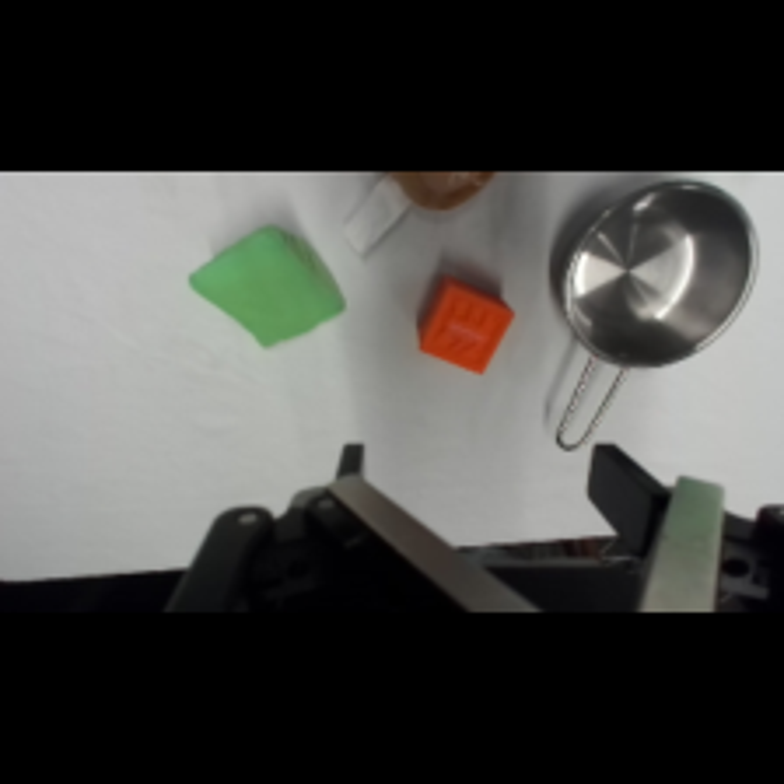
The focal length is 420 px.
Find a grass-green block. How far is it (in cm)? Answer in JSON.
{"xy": [267, 285], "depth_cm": 32.2}
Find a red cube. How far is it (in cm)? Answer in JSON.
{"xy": [463, 323], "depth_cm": 32.6}
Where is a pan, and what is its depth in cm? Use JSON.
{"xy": [656, 267], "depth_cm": 35.0}
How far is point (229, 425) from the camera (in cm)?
42.8
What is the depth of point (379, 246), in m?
0.354
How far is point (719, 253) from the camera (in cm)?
32.0
